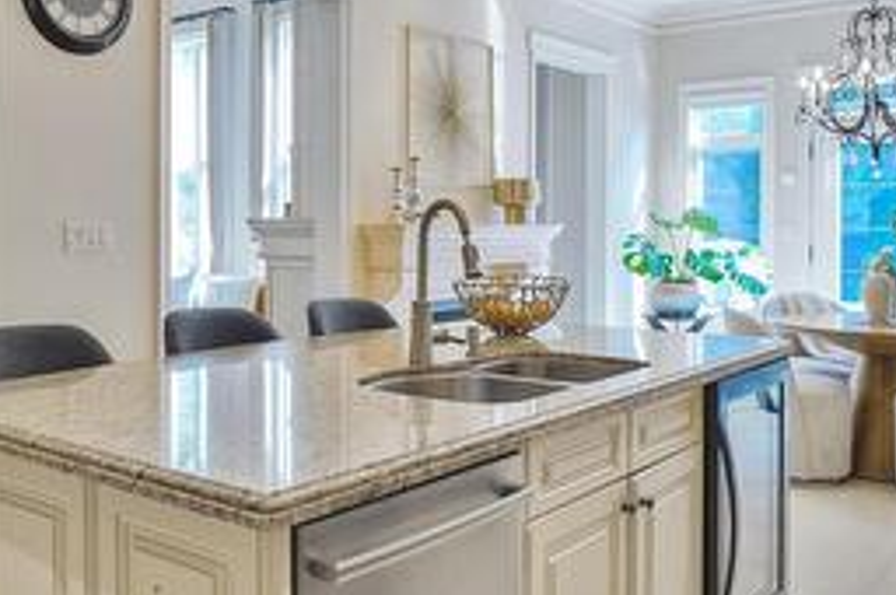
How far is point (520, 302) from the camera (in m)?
2.768
